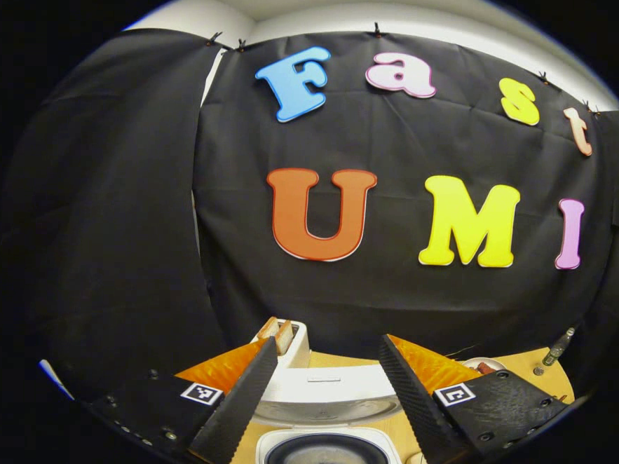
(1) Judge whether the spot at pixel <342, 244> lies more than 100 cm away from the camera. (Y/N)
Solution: N
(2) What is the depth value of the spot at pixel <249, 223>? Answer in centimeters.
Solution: 68.3 cm
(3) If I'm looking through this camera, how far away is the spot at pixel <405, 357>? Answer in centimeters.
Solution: 10.1 cm
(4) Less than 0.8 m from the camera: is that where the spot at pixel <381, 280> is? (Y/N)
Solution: Y
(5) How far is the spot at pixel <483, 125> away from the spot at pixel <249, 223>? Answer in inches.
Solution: 32.9 in
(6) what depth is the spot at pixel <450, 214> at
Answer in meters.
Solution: 0.552 m
